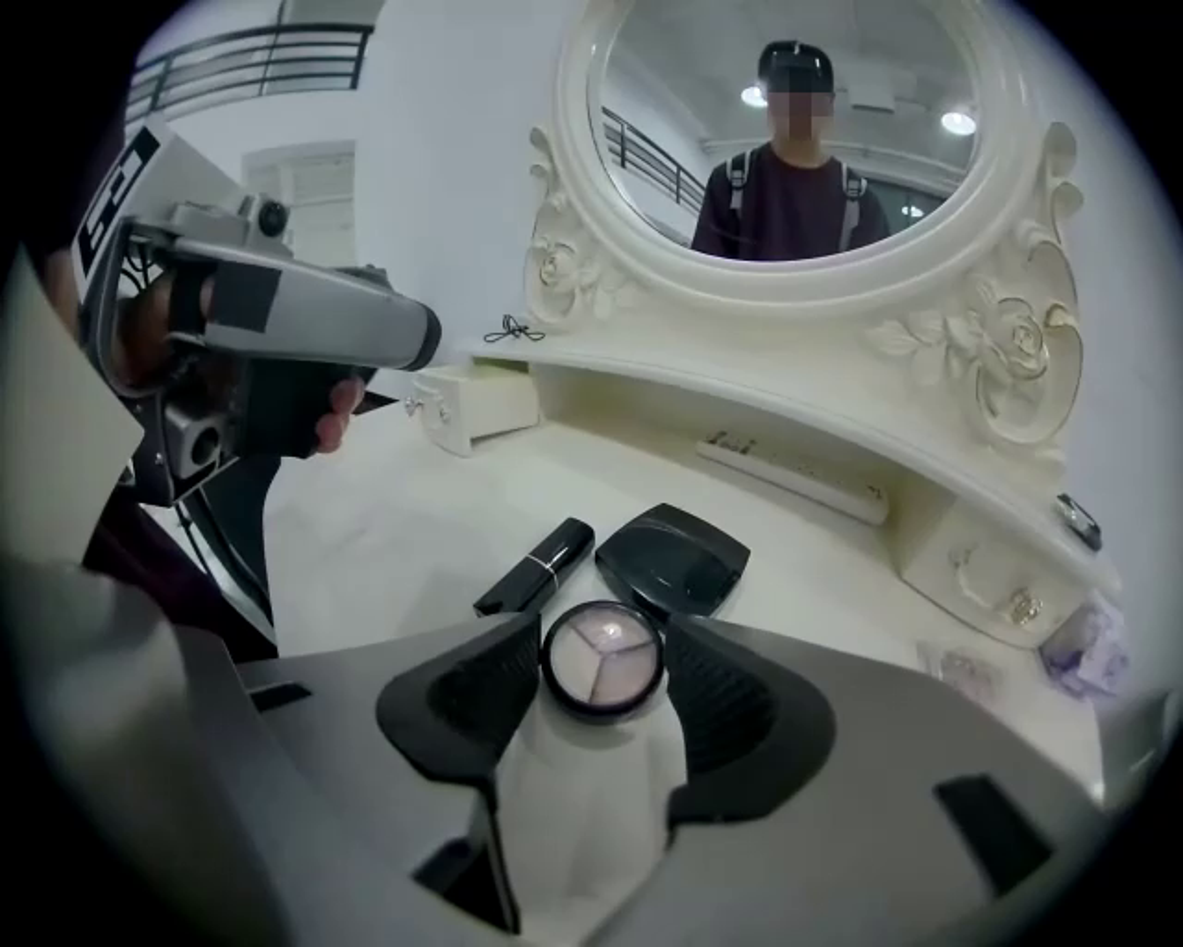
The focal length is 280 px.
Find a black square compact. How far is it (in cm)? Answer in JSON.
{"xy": [671, 557], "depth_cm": 14.1}
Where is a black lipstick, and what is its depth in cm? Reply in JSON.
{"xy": [535, 566], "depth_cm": 13.3}
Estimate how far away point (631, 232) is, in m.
0.247
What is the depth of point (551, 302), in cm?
37.6
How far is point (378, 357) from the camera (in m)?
0.074
